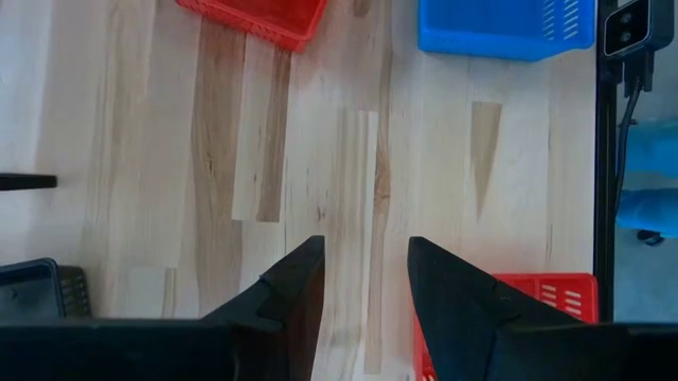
> Pick one: which is closer to the gripper's fingertips, the red basket at pixel (x=566, y=290) or the blue basket at pixel (x=479, y=22)?
a. the red basket
b. the blue basket
a. the red basket
> Imagine someone sliding the red basket at pixel (x=566, y=290) over to the black basket at pixel (x=43, y=286). Right or left, in the image?
a. right
b. left
b. left
> If the robot picked up the black basket at pixel (x=43, y=286) and carried it over to the blue basket at pixel (x=479, y=22), would it move up or down in the image?
a. up
b. down
a. up
